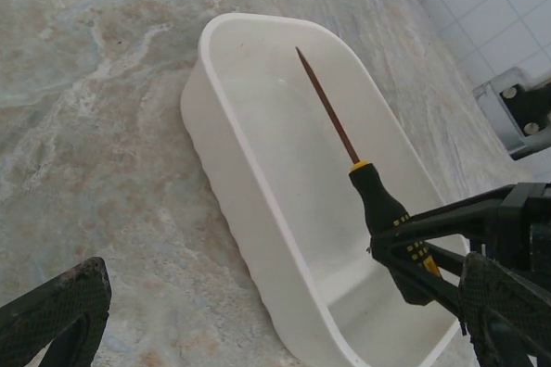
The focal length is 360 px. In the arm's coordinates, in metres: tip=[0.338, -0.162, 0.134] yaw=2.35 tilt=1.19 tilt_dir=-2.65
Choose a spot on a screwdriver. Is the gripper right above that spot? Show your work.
Screwdriver: at (386, 213)
Going straight down, the gripper lands at: (136, 338)
Offset right in the image ≈ 0.117 m
Offset up in the image ≈ 0.070 m
Image right, in the arm's axes = (cos(yaw), sin(yaw)) = (cos(2.35), sin(2.35)) = (-0.703, 0.711)
Image up, in the arm's axes = (-sin(yaw), cos(yaw)) = (-0.711, -0.703)
Move = offset right * image right + offset up * image up = 0.117 * (-0.703, 0.711) + 0.070 * (-0.711, -0.703) = (-0.132, 0.034) m
New position = tip + move = (0.338, -0.162) + (-0.132, 0.034) = (0.206, -0.128) m
Length of the move = sqrt((-0.132)^2 + 0.034^2) = 0.136 m
Lined up (within 0.02 m)? 0.136 >= 0.02, so no
